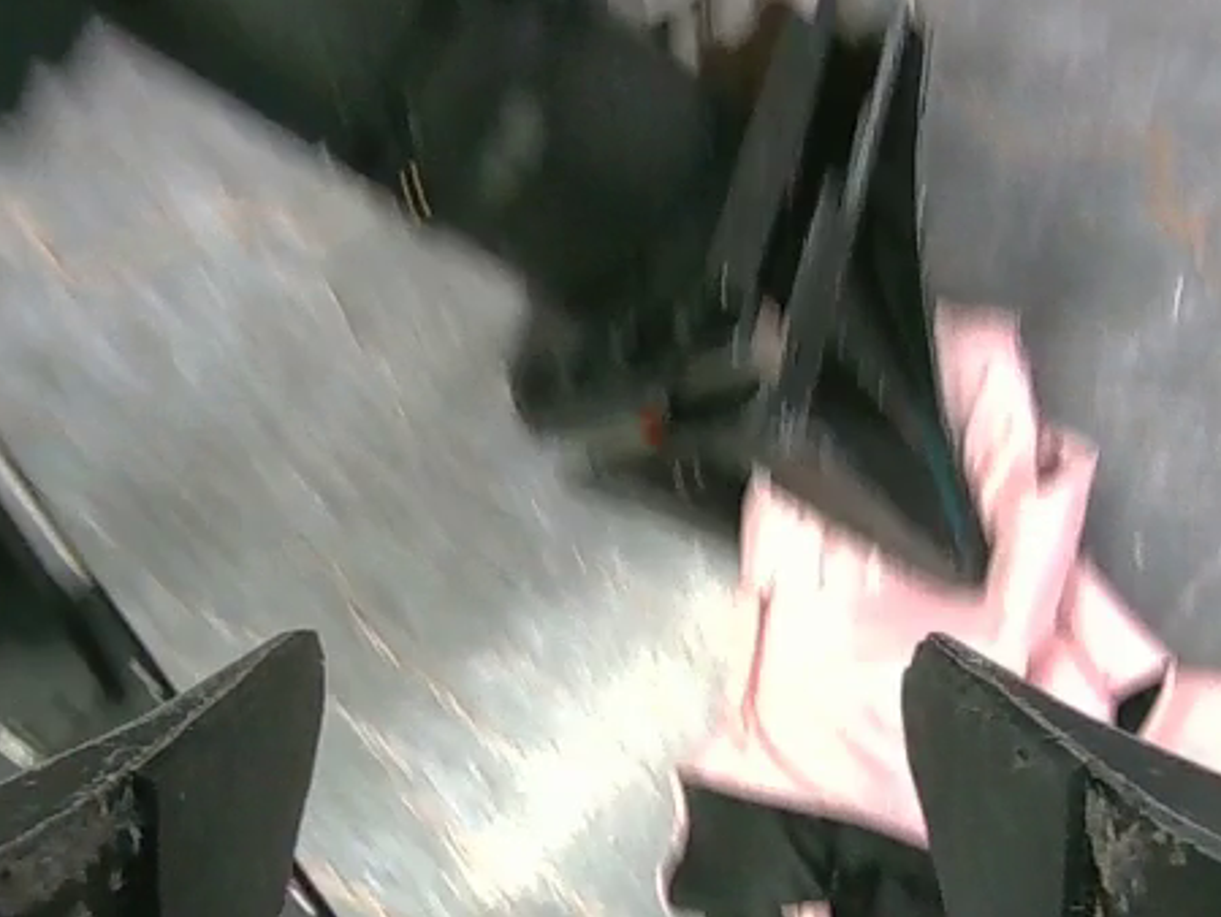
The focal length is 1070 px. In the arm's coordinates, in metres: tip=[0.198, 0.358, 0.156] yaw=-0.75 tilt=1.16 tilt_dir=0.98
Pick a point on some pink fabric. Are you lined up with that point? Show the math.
Pink fabric: pixel (837, 619)
Where the gripper would land, going straight down: (758, 711)
Offset right in the image ≈ 0.019 m
Offset up in the image ≈ 0.019 m
Image right, in the arm's axes = (cos(yaw), sin(yaw)) = (cos(-0.75), sin(-0.75)) = (0.732, -0.682)
Image up, in the arm's axes = (-sin(yaw), cos(yaw)) = (0.682, 0.732)
Move = offset right × image right + offset up × image up = 0.019 × (0.732, -0.682) + 0.019 × (0.682, 0.732) = (0.027, 0.001) m
Goal = tip + move = (0.198, 0.358) + (0.027, 0.001) = (0.225, 0.359) m
Distance to move = √(0.027² + 0.001²) = 0.027 m
Lined up (within 0.02 m)? 0.027 ≥ 0.02, so no
